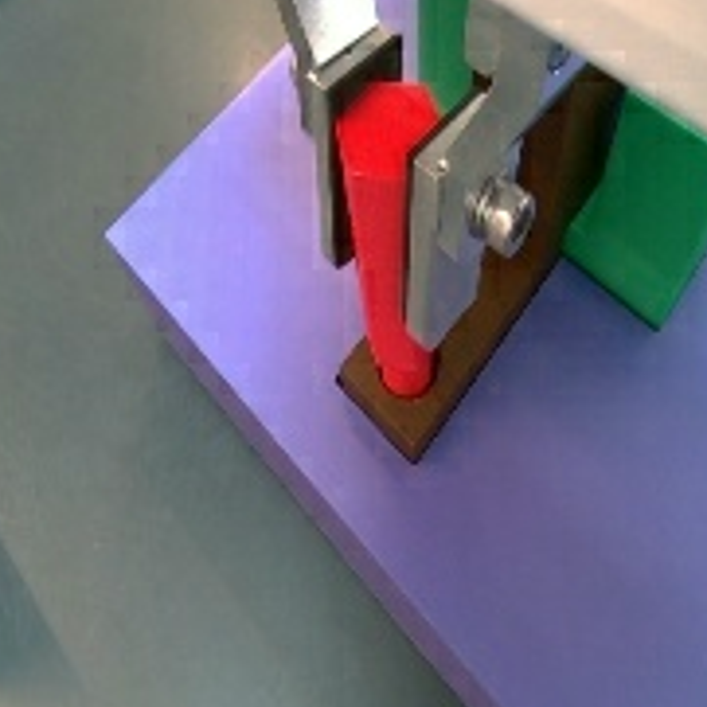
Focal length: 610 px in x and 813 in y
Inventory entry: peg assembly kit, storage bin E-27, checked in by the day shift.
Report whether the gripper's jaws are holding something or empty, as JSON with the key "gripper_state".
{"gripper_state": "holding something"}
Find the distance between the lavender board located at (619, 560) and the camera. I need it in millimetres.
163
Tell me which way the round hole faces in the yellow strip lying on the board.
The strip is brown, not yellow; its hole faces up.
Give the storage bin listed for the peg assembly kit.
The peg assembly kit is listed in storage bin E-27.
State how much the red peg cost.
Can't tell from the photo.
